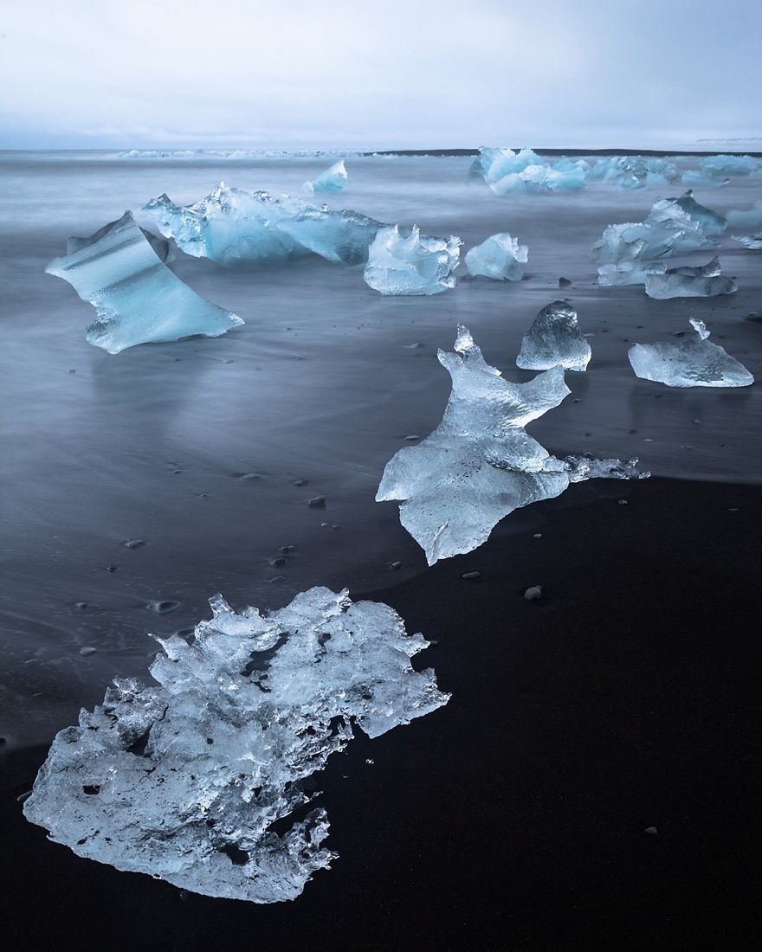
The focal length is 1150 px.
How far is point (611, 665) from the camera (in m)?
2.127
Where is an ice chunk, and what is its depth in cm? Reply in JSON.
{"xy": [232, 745], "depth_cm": 192.6}
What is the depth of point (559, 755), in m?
1.923
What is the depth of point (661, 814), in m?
1.807
